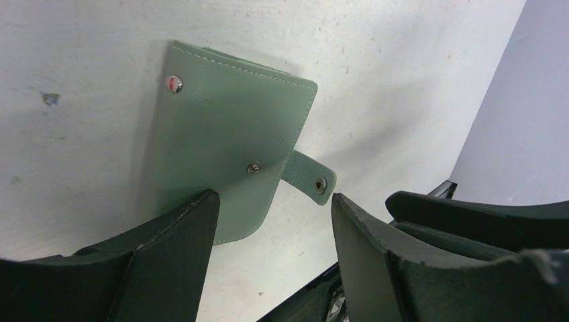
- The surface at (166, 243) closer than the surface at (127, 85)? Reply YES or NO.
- YES
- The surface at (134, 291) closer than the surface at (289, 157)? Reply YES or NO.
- YES
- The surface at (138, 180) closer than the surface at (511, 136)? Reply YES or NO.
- YES
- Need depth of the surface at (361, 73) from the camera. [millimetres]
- The surface at (361, 73) appears at a camera distance of 213 mm.
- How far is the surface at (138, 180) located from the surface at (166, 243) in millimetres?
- Between the surface at (138, 180) and the surface at (166, 243), the distance is 54 mm.
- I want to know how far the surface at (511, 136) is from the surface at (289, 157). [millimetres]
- Measured in 3D, the distance from the surface at (511, 136) to the surface at (289, 157) is 507 mm.
